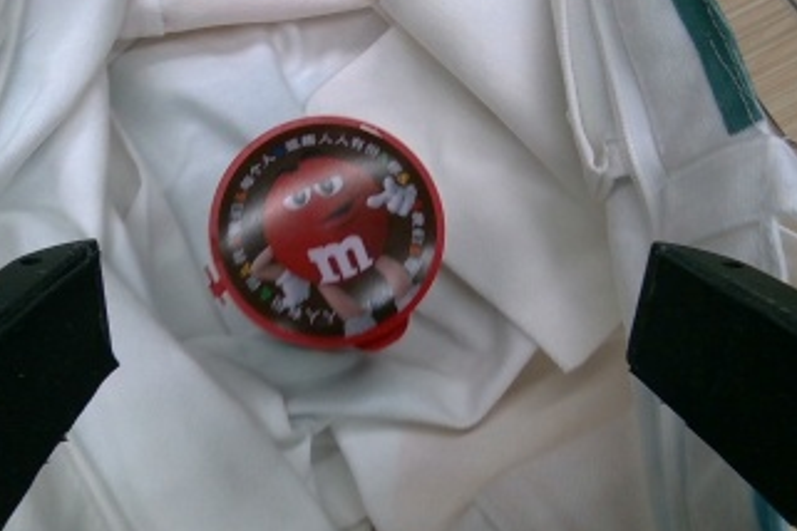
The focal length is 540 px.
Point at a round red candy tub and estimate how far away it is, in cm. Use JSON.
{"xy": [326, 232], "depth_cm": 14.5}
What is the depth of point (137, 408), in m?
0.15
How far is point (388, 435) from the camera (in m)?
0.19
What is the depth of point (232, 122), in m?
0.23
